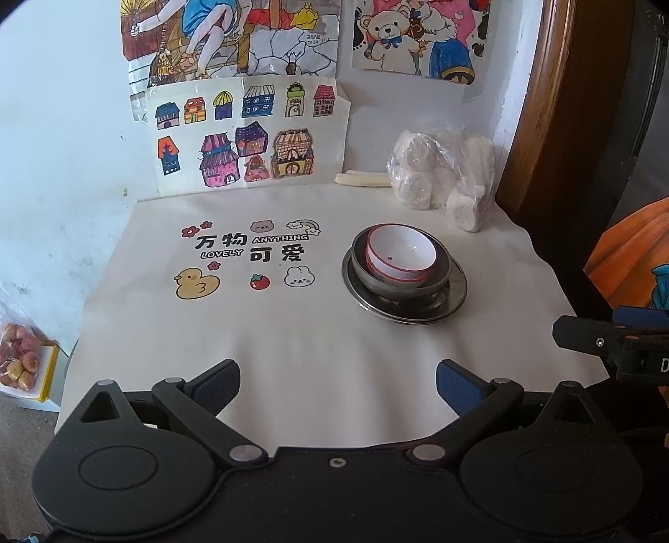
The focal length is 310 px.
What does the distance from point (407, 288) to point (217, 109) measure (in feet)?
1.46

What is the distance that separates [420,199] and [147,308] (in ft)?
1.61

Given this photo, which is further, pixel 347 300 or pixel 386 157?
pixel 386 157

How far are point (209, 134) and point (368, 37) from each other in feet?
1.11

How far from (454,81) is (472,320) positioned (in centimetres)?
46.5

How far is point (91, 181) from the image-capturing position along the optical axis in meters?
0.48

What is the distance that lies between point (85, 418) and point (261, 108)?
1.814 ft

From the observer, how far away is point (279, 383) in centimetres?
32.0

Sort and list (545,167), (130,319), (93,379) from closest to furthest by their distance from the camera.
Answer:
(93,379) < (130,319) < (545,167)

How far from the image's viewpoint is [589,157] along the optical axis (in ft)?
1.58

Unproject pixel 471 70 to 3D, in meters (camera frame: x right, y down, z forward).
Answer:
(0.265, -0.433, 0.472)

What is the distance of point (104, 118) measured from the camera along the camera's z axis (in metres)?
0.40

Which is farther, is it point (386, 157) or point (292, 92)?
point (386, 157)

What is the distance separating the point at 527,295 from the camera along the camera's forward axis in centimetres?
42.9

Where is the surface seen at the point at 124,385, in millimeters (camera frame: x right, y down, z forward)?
(-250, 115, 291)

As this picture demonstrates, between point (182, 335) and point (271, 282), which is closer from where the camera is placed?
point (182, 335)

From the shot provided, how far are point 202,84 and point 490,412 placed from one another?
1.920 feet

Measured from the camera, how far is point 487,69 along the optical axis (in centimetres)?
46.9

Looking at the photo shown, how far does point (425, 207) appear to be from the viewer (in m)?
0.56

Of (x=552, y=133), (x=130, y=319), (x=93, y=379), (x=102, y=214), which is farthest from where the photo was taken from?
(x=102, y=214)

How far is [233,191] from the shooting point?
57.9 cm

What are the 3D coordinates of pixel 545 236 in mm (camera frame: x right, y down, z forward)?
(507, -125, 635)

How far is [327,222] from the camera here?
1.717 feet
